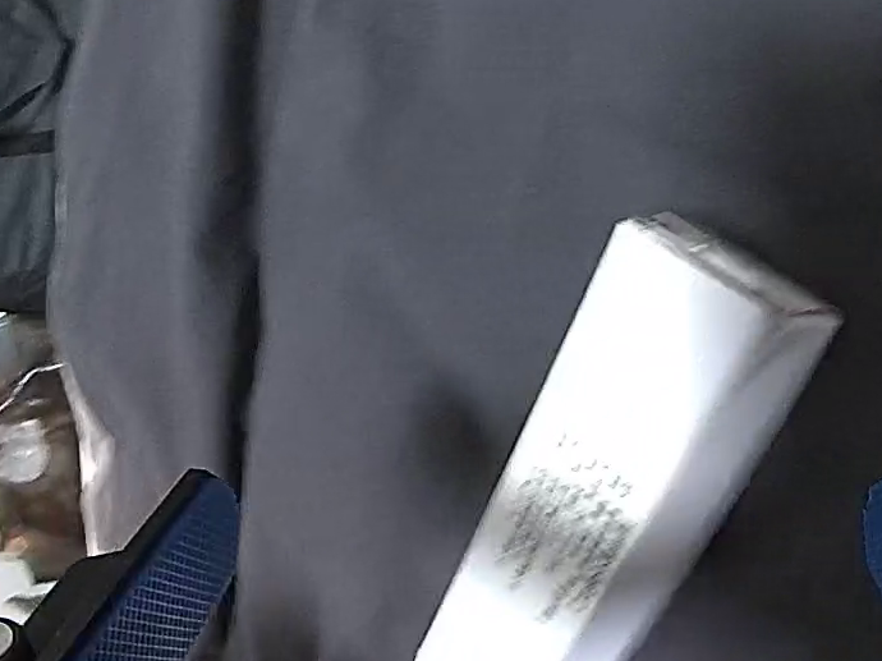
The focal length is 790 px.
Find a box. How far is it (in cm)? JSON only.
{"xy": [632, 496], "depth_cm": 10.7}
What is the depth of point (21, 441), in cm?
73.3
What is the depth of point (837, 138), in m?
0.11
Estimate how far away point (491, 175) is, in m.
0.14
